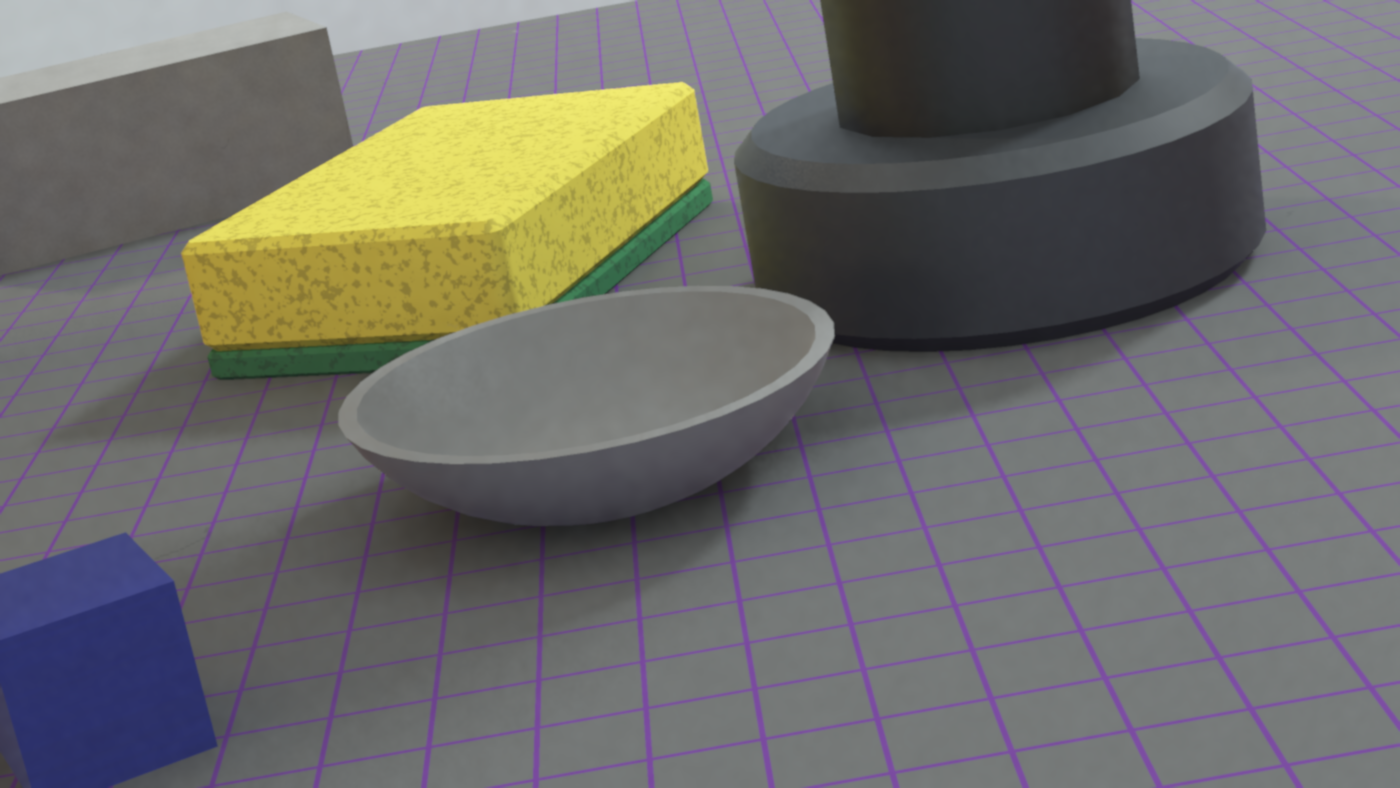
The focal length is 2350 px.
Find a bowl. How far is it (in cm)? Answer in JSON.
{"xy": [591, 399], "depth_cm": 40.8}
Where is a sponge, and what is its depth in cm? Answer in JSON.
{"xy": [447, 229], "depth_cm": 44.7}
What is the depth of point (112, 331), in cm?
53.0
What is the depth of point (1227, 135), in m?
0.417
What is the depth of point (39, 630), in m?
0.300
